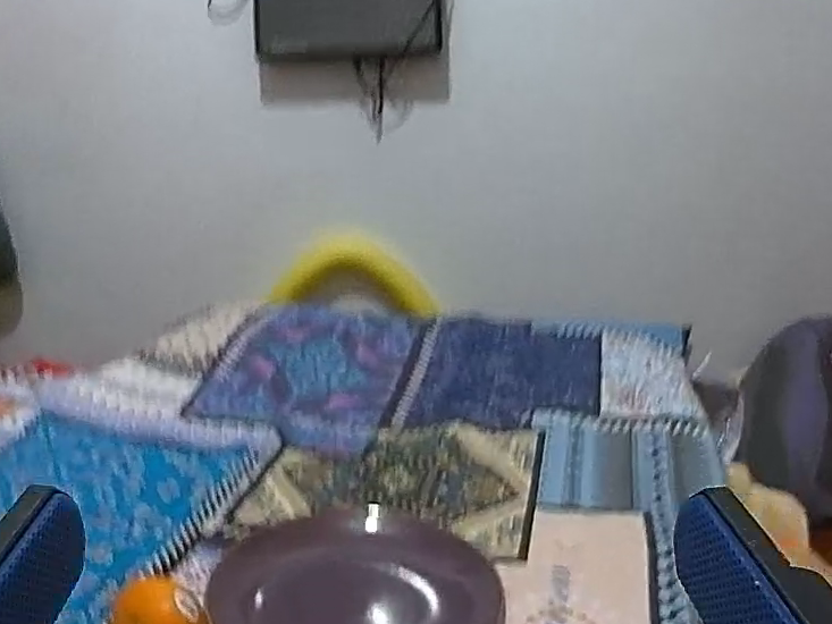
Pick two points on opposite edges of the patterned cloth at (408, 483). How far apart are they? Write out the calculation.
True size ≈ 23.8 cm
Opposite edges: (268, 469), (534, 496)
Size in the image = √((534 - 268)² + (496 - 469)²) = 267 px
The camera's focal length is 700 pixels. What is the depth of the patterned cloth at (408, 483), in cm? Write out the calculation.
Distance from the camera = focal length · true size / size in the image = 700 · 23.8 / 267 = 62.4 cm
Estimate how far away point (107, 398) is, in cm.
69.8
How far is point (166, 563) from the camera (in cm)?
46.8
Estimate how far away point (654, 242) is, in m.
1.483
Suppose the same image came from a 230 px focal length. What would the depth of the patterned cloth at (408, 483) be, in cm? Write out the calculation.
Distance from the camera = focal length · true size / size in the image = 230 · 23.8 / 267 = 20.5 cm
